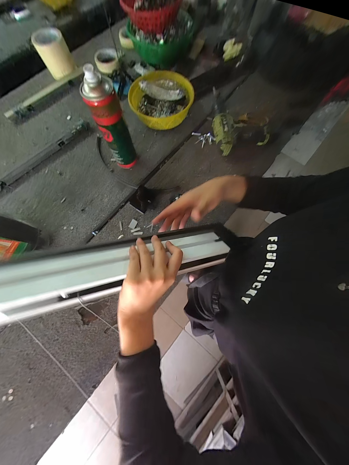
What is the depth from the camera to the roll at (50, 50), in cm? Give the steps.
Edge pixels: (40, 28), (68, 75)
Physical span across the view ≈ 19.5 cm
Apparent span = √((68 - 40)² + (75 - 28)²) = 55 px
Focal length ≈ 160 px
Distance = focal length · physical span / apparent span = 160 · 19.5 / 55 = 56.7 cm
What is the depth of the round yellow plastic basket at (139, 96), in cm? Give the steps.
Edge pixels: (127, 99), (194, 99)
Physical span across the view ≈ 21.4 cm
Apparent span = 194 - 127 = 67 px
Distance = focal length · physical span / apparent span = 160 · 21.4 / 67 = 51.1 cm
